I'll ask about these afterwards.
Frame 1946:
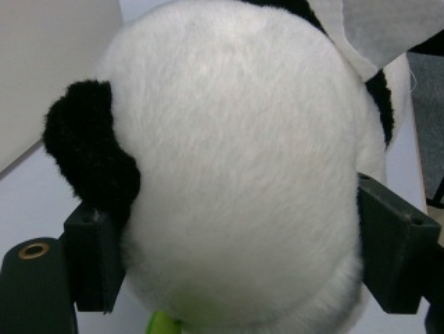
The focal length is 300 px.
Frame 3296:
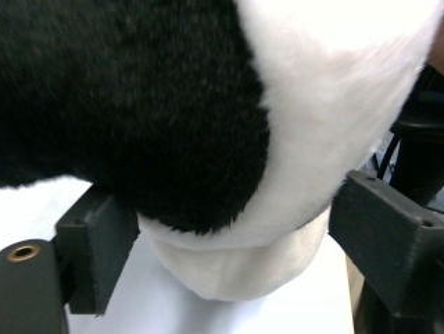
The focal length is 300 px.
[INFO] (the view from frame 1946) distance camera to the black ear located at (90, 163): 8.3 centimeters
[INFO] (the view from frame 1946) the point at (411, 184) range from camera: 24.8 centimeters
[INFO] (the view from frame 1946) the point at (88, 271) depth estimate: 7.1 centimeters
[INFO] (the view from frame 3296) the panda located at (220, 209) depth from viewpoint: 10.1 centimeters
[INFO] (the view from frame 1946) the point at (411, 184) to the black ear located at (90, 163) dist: 25.1 centimeters
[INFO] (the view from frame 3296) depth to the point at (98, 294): 7.1 centimeters
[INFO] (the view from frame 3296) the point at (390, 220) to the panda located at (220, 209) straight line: 4.9 centimeters
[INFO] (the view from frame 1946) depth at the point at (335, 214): 9.1 centimeters
